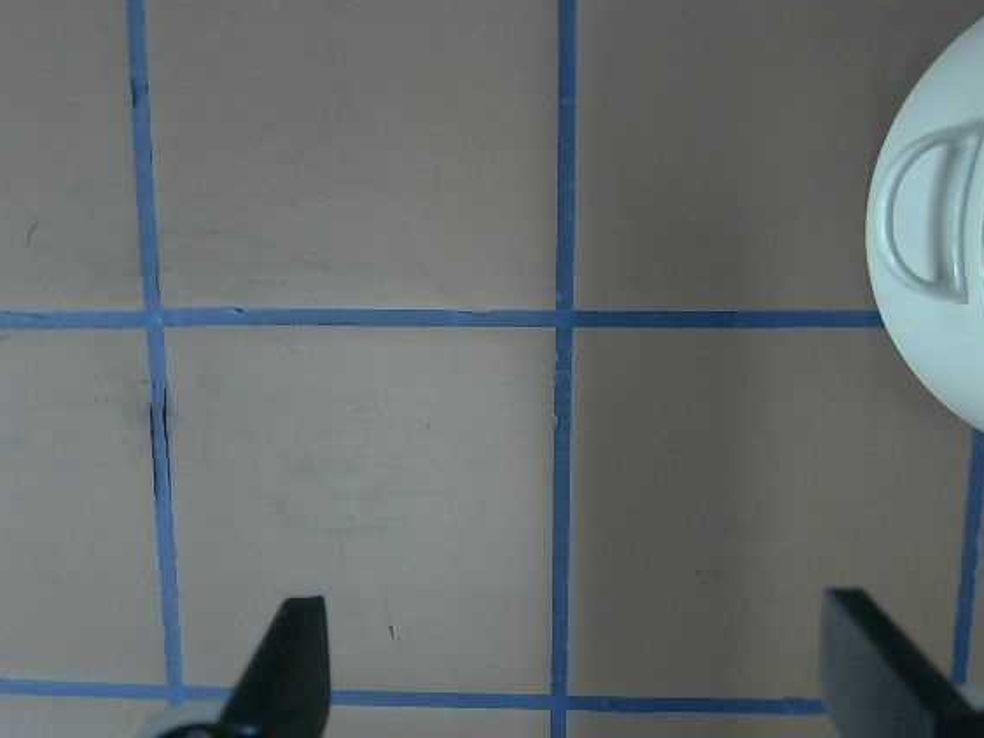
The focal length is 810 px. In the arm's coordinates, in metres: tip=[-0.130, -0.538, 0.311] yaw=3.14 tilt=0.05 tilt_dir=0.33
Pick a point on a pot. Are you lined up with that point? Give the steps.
Pot: at (948, 275)
Spot straight below the gripper: (552, 355)
Offset right in the picture: about 0.163 m
Offset up in the picture: about 0.052 m
Picture right, in the arm's axes = (cos(yaw), sin(yaw)) = (cos(3.14), sin(3.14)) = (-1.000, 0.002)
Picture up, in the arm's axes = (-sin(yaw), cos(yaw)) = (-0.002, -1.000)
Move = offset right * picture right + offset up * picture up = 0.163 * (-1.000, 0.002) + 0.052 * (-0.002, -1.000) = (-0.163, -0.052) m
Goal = tip + move = (-0.130, -0.538) + (-0.163, -0.052) = (-0.293, -0.590) m
Length of the move = sqrt((-0.163)^2 + (-0.052)^2) = 0.171 m
Lined up (within 0.02 m)? 0.171 >= 0.02, so no
